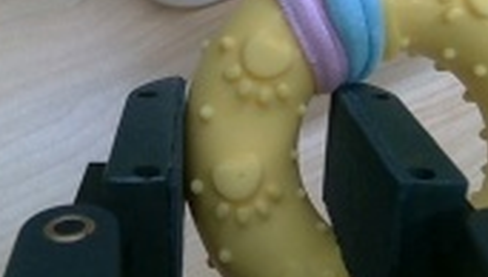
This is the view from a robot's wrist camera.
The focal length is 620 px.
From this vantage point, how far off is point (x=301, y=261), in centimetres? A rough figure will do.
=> 9 centimetres.
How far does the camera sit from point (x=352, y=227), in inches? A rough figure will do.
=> 3 inches.
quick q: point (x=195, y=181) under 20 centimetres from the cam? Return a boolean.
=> True
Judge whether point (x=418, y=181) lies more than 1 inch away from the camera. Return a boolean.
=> True
